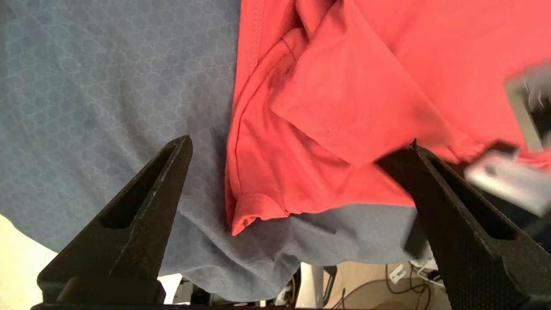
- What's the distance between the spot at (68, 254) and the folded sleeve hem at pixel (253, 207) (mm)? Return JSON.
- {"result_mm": 103}
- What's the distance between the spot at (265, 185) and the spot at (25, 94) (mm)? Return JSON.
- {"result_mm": 144}
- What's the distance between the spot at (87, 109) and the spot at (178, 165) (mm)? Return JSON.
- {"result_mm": 93}
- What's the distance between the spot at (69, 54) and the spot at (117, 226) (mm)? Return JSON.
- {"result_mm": 123}
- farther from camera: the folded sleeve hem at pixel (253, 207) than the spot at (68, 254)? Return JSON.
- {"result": true}
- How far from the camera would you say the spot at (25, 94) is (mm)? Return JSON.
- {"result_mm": 154}
